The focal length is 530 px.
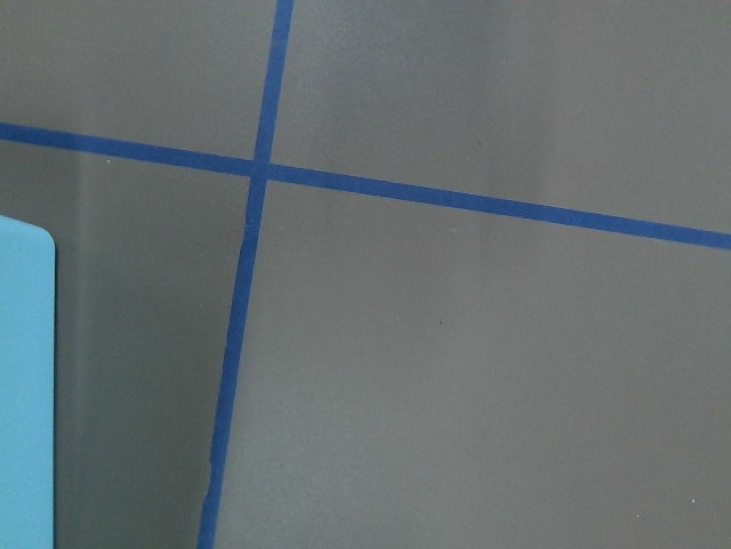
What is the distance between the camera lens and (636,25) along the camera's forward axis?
33.8cm

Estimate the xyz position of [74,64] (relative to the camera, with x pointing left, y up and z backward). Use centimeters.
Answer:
(17.5, 12.5, -31.6)

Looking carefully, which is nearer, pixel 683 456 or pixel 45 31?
pixel 45 31

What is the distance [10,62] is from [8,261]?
0.397ft

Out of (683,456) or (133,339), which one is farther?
(683,456)

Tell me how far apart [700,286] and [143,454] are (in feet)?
1.221

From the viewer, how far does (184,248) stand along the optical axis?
323mm

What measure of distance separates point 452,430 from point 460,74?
225 millimetres

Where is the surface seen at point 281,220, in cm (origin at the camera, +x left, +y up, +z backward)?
(5.2, 3.2, -32.7)

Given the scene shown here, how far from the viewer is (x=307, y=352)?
33.0cm

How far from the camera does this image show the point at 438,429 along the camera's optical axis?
1.105 feet

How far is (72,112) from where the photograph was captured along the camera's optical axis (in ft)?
1.039

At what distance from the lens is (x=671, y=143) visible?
341 millimetres

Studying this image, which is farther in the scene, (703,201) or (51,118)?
(703,201)

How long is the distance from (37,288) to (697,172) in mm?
416

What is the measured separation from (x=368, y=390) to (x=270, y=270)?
9.8cm

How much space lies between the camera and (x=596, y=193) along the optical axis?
339 mm

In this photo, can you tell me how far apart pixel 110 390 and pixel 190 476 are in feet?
0.237

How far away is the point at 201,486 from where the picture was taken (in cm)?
32.8

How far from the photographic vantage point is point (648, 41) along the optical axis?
339 millimetres

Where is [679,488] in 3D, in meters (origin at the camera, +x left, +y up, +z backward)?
(-0.208, -0.143, -0.348)
